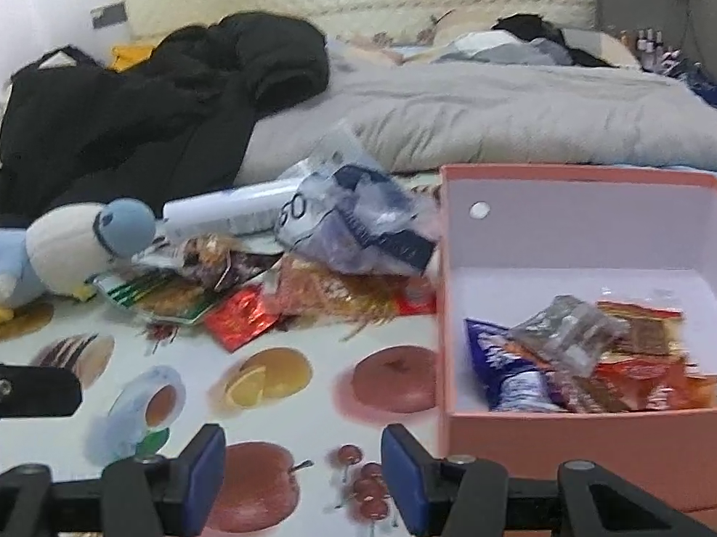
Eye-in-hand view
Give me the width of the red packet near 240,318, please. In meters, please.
0.063 m
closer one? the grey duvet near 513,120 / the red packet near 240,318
the red packet
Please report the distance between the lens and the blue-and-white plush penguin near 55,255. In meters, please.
0.552 m
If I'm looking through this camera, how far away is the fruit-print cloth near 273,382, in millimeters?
455 mm
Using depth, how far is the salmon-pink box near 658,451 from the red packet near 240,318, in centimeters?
38.5 cm
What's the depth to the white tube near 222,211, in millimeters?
650 mm
